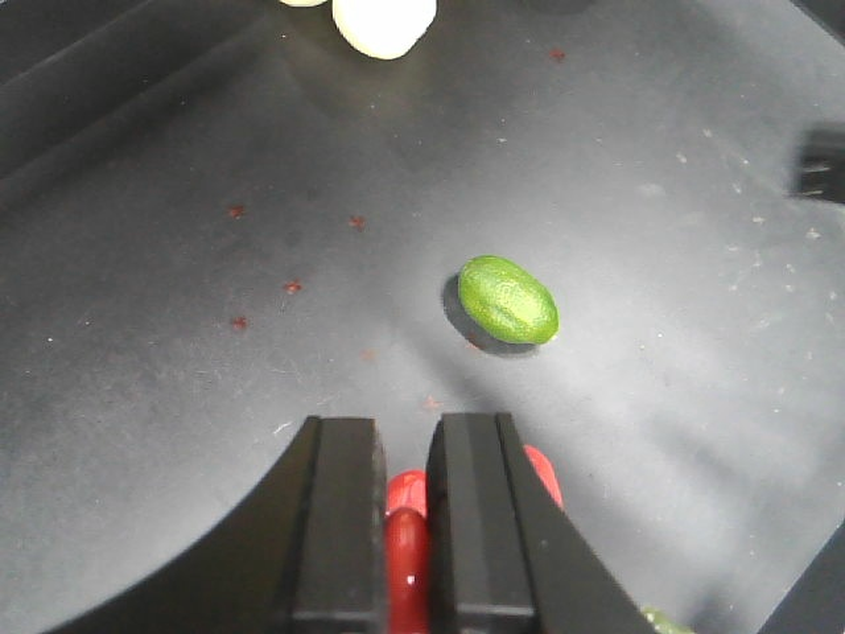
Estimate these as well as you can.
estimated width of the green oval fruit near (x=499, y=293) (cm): 5.2
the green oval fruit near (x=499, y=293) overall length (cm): 8.1
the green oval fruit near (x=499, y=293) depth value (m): 0.463
